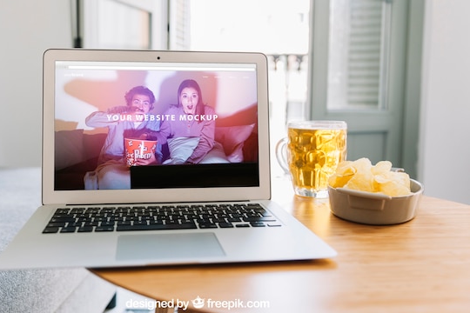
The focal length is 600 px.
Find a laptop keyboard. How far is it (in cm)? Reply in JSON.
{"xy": [159, 217], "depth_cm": 79.2}
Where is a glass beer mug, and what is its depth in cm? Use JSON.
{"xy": [312, 155], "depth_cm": 93.8}
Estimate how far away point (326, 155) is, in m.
0.940
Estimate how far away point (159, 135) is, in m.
0.894
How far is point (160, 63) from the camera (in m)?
0.911
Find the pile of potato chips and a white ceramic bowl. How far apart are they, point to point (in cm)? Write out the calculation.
Pile of potato chips: at (371, 177), depth ≈ 81.0 cm
White ceramic bowl: at (375, 205), depth ≈ 79.1 cm
Gap in the image plane ≈ 3.5 cm
Depth gap = 81.0 - 79.1 = 1.9 cm
Distance = √(gap in the image plane² + depth gap²) = √(3.5² + 1.9²) = 4.0 cm
